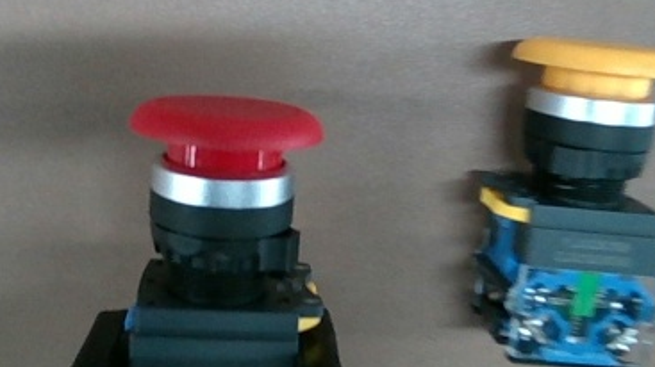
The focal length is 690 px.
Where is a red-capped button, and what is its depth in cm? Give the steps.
Pixel: (215, 136)
Opposite edges: (145, 137), (322, 137)
Span in the image = 322 - 145 = 177 px
True span ~ 3.5 cm
Depth = focal length * true span / span in the image = 690 * 3.5 / 177 = 13.6 cm
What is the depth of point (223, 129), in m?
0.130
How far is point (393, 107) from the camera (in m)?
0.184
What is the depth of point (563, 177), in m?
0.160
